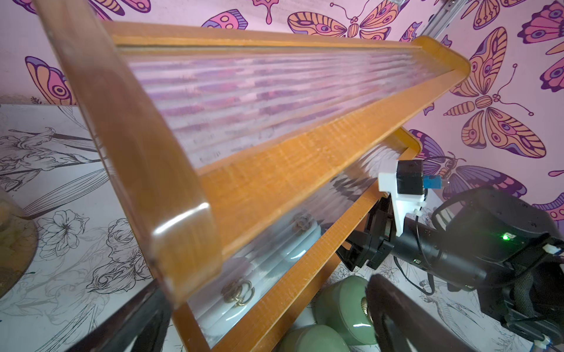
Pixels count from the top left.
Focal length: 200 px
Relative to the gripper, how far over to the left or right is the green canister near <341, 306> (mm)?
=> 93 millimetres right
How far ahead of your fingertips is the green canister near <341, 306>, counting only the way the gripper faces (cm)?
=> 9.9 centimetres
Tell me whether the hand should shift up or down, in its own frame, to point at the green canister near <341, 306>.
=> down
